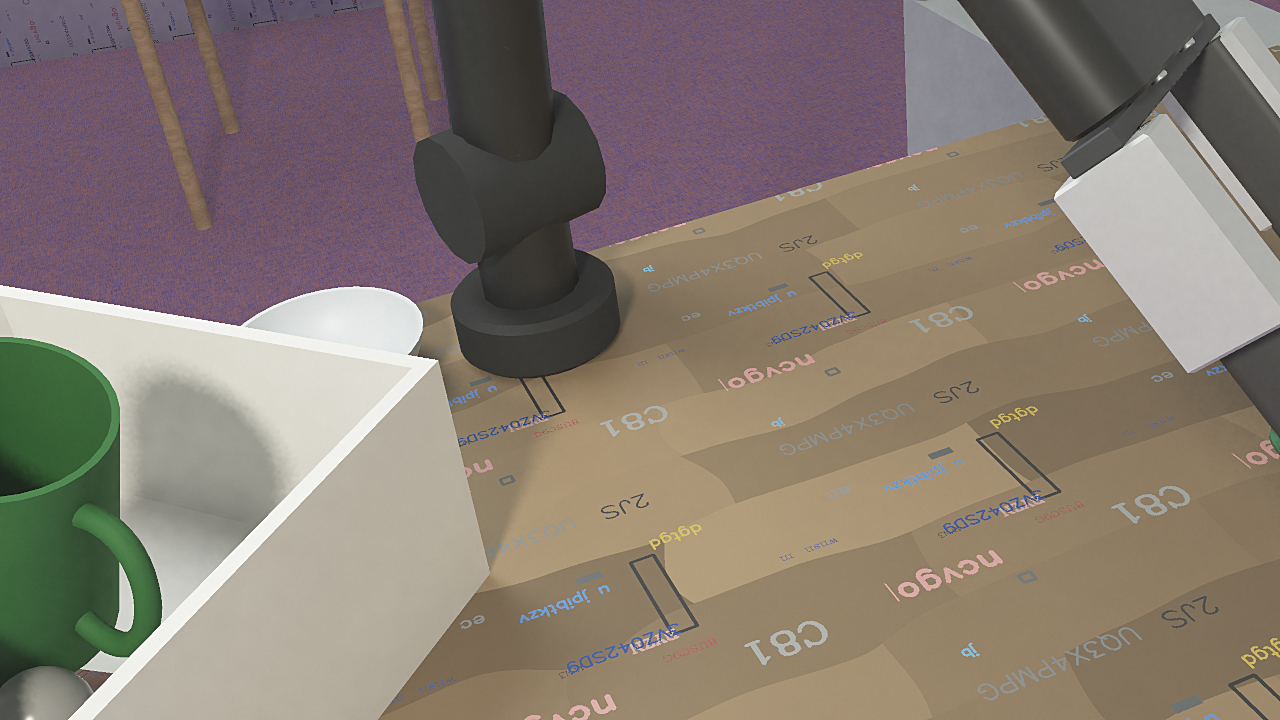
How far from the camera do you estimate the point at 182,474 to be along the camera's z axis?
0.738m

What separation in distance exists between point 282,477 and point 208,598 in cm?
19.4

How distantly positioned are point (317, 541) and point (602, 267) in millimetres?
319

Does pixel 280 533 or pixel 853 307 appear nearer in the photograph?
pixel 280 533

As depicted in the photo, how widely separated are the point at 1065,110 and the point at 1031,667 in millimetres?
300

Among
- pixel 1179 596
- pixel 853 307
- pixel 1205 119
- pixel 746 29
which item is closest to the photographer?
pixel 1205 119

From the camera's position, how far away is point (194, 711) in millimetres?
514

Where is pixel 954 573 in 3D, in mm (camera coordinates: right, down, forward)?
(138, 94, 648)

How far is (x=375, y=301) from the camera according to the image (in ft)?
2.790

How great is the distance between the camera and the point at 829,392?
772 mm

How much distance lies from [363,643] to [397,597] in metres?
0.026

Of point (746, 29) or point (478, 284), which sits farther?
point (746, 29)

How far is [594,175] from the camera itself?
786 mm

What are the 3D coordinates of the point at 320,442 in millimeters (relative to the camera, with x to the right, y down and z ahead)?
(-146, 38, 674)

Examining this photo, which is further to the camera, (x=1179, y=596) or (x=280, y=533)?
(x=1179, y=596)

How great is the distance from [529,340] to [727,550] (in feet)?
0.607

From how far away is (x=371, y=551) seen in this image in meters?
0.597

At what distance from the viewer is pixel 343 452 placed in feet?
1.884

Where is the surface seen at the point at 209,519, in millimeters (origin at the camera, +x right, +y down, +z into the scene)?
(-217, 80, 744)

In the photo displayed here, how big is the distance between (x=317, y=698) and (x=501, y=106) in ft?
1.021

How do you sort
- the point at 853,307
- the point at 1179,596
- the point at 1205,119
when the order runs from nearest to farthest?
the point at 1205,119, the point at 1179,596, the point at 853,307

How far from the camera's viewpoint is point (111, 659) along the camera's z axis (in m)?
0.666

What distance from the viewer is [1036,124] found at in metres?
0.998
